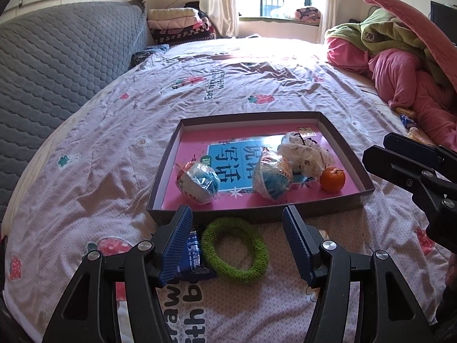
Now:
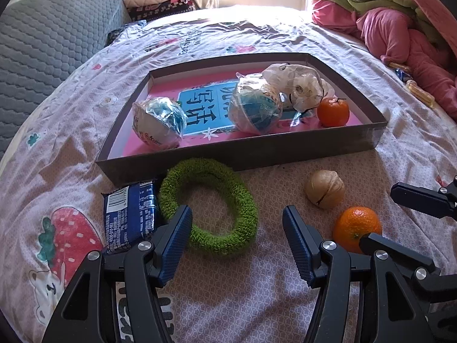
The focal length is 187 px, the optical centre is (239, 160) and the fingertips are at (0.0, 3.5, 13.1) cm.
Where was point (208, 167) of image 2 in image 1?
[237, 224]
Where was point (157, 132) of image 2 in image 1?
[199, 195]
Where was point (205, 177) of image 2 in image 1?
[233, 230]
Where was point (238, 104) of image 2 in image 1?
[260, 180]
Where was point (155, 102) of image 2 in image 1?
[197, 170]
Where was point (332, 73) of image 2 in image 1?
[338, 136]
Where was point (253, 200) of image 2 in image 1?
[266, 248]
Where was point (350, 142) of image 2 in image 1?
[342, 206]
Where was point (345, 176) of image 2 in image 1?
[333, 232]
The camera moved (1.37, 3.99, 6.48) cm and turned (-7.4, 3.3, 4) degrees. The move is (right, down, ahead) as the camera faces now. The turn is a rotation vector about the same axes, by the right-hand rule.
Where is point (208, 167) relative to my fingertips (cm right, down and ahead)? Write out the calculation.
Match in image 1: (237, 224)
Lens distortion: too large to triangulate
Estimated depth ≈ 14.3 cm
Right of the camera = (x − centre x) × depth / focal length = (208 − 239) × 14.3 / 187 = -2.4 cm
Down from the camera = (y − centre y) × depth / focal length = (167 − 160) × 14.3 / 187 = 0.5 cm
Offset = (right, down, depth) − fingertips = (-2.4, 0.5, 14.3) − (0.0, 3.5, 13.1) = (-2.4, -3.0, 1.2) cm
Between the fingers? no
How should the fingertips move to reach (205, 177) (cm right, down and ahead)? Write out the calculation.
Match in image 1: (233, 230)
Lens distortion: too large to triangulate
Estimated depth ≈ 14.5 cm
Right of the camera = (x − centre x) × depth / focal length = (205 − 239) × 14.5 / 187 = -2.6 cm
Down from the camera = (y − centre y) × depth / focal length = (177 − 160) × 14.5 / 187 = 1.3 cm
Offset = (right, down, depth) − fingertips = (-2.6, 1.3, 14.5) − (0.0, 3.5, 13.1) = (-2.6, -2.2, 1.4) cm
Between the fingers? no
